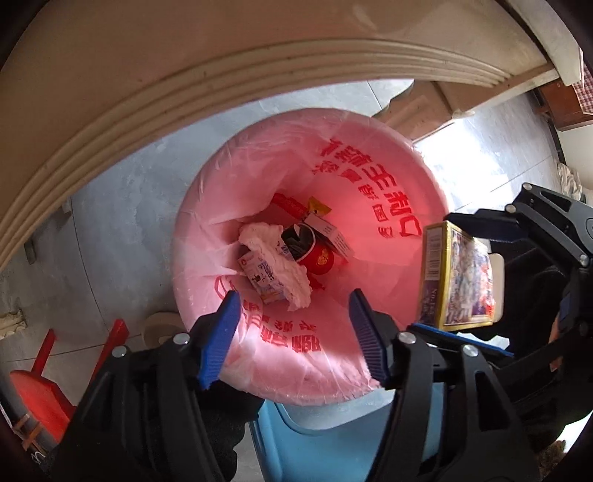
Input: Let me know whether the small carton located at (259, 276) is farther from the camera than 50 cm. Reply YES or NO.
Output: NO
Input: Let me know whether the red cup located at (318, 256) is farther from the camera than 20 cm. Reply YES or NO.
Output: YES
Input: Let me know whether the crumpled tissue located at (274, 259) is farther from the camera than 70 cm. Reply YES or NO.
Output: NO
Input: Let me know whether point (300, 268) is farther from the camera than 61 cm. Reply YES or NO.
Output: NO
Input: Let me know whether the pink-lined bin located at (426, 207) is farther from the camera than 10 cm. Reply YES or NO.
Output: YES
